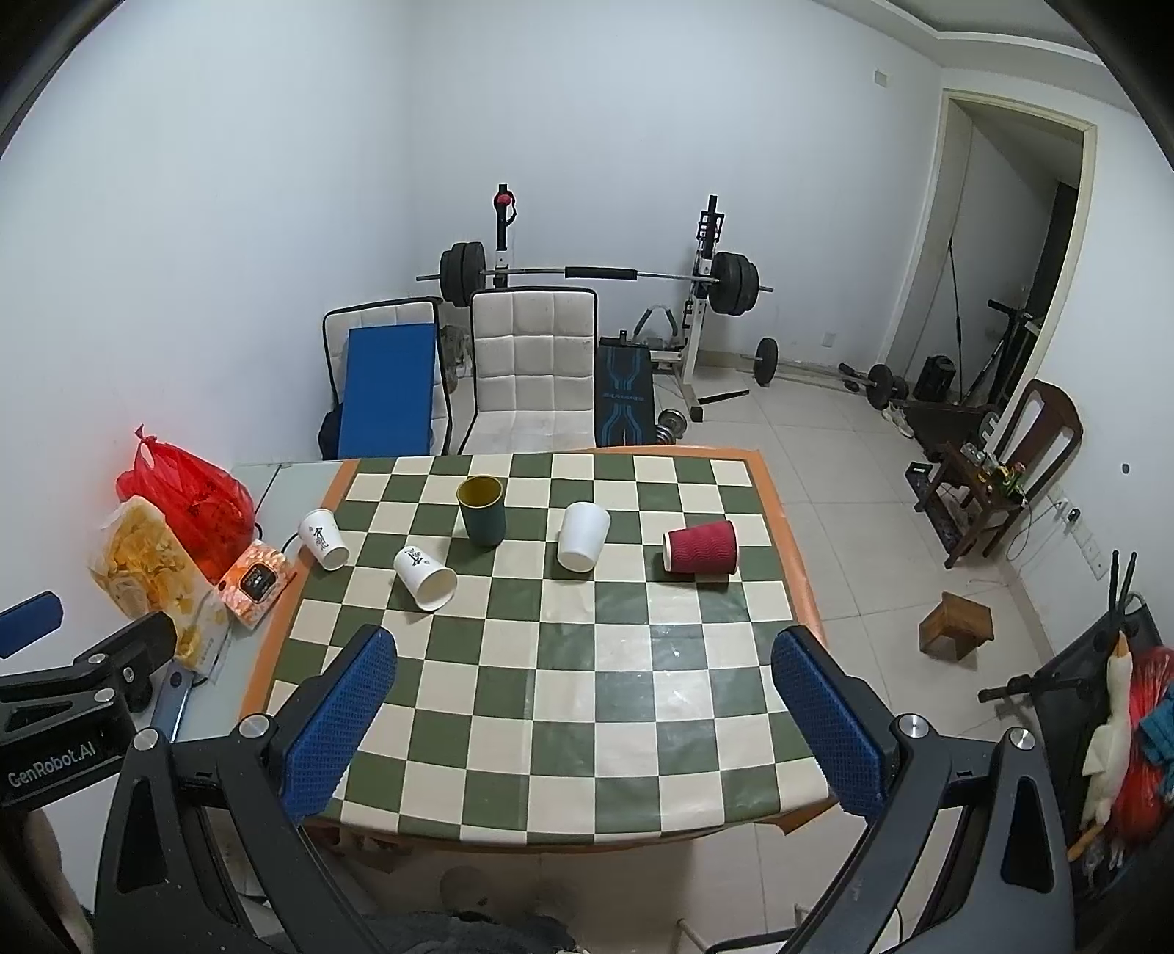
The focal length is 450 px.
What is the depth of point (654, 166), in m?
1.787
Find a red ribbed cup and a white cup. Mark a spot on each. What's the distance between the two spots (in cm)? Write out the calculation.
Red ribbed cup: at (706, 548), depth ≈ 65.3 cm
White cup: at (585, 521), depth ≈ 68.4 cm
Gap in the image plane ≈ 18.5 cm
Depth gap = 68.4 − 65.3 = 3.1 cm
Straight-line distance = √(gap in the image plane² + depth gap²) = √(18.5² + 3.1²) = 18.8 cm
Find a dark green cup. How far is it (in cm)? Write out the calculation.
Position in the image: (478, 494)
Edges: (479, 476), (485, 547)
Size in the image = √((485 − 479)² + (547 − 476)²) = 71 px
True size ≈ 11.3 cm
Depth = focal length × true size / size in the image = 450 × 11.3 / 71 = 71.6 cm
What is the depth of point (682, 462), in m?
0.889
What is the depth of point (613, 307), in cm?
236.1
